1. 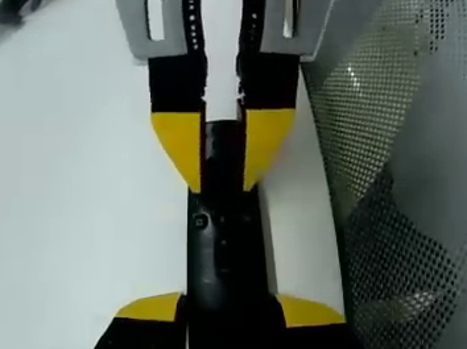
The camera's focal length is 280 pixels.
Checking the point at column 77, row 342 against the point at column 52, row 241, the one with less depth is the point at column 77, row 342.
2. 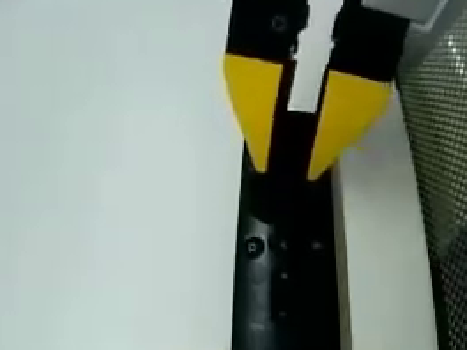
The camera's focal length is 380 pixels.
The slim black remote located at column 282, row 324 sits 136 millimetres from the camera.
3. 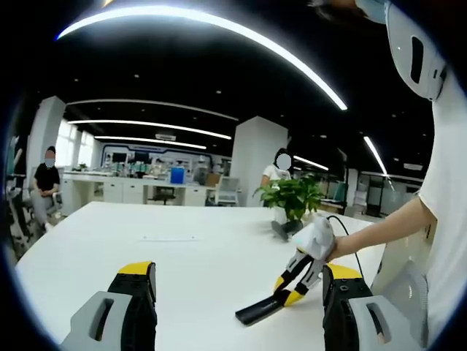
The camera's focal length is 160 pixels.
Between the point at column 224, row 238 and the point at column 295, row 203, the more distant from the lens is the point at column 295, row 203.
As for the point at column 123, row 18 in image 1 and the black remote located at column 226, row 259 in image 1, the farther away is the black remote located at column 226, row 259 in image 1.
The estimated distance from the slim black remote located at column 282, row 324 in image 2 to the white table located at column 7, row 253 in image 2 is 148 millimetres.
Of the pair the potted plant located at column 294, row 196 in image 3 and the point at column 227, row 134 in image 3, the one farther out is the point at column 227, row 134 in image 3.
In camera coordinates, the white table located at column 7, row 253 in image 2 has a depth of 174 millimetres.
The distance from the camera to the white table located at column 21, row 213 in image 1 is 157 millimetres.
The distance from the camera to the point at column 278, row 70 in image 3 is 1604 millimetres.
